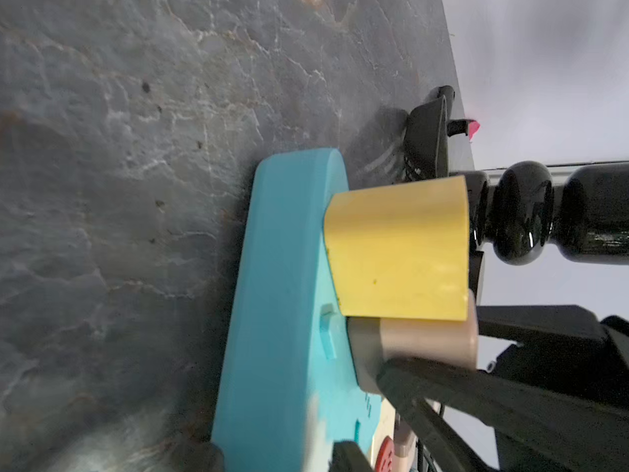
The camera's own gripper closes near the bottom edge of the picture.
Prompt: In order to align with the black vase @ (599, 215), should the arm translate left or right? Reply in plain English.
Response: I'm going with right.

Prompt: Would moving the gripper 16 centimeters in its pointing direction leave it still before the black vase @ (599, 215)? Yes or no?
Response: yes

